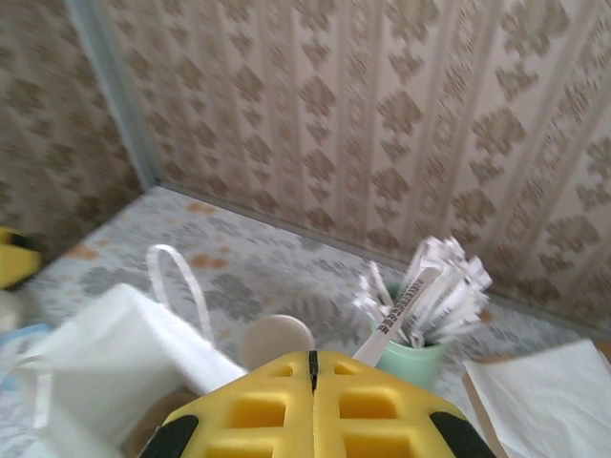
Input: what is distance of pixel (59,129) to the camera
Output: 0.768 m
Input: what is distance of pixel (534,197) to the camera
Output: 0.544 m
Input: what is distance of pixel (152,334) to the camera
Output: 0.423 m
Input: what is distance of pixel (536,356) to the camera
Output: 0.531 m
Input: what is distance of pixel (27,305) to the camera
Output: 0.695 m
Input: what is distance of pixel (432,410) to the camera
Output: 0.063 m
